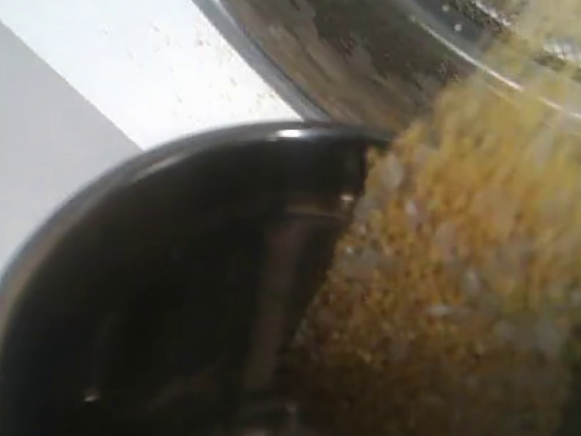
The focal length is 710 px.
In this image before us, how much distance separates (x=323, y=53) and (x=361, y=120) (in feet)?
0.061

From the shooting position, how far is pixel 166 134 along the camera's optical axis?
0.433 metres

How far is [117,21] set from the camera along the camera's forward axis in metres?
0.353

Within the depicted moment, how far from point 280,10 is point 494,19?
0.050 metres

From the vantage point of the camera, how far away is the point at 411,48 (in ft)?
0.585

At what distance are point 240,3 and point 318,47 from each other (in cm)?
2.1

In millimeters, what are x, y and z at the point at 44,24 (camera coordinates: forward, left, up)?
(434, 147, 115)

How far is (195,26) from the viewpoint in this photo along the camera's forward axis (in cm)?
30.1

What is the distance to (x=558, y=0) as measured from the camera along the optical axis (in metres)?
0.158

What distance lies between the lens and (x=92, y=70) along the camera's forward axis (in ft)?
1.443

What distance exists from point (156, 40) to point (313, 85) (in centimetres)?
18.5

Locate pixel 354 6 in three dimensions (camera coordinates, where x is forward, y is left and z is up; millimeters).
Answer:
(177, -16, 51)

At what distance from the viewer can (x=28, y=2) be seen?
0.424 meters

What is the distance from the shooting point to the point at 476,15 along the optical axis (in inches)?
6.82
